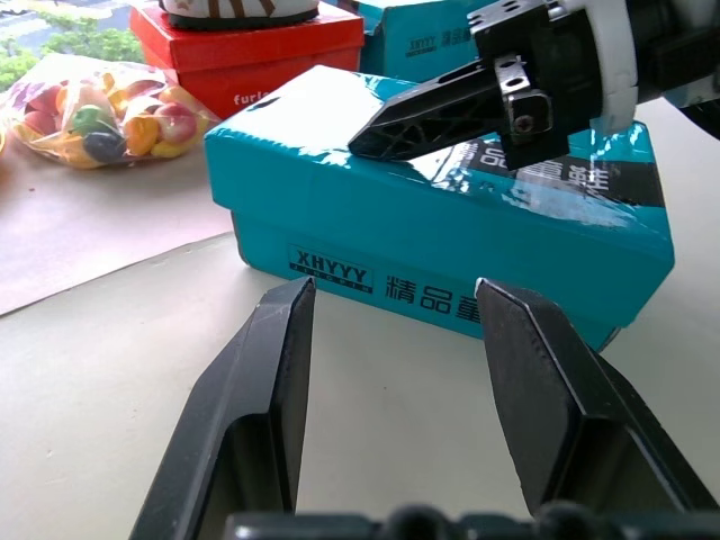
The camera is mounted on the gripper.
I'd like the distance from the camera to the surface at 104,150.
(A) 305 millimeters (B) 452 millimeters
A
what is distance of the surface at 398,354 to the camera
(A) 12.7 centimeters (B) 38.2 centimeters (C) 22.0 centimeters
C
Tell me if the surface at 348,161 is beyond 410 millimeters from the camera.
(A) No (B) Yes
A
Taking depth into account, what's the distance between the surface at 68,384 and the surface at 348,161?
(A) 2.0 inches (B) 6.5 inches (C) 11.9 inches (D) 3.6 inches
B
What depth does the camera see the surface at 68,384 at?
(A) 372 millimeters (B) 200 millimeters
B
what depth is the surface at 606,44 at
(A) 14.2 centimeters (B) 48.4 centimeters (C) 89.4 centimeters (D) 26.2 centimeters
A
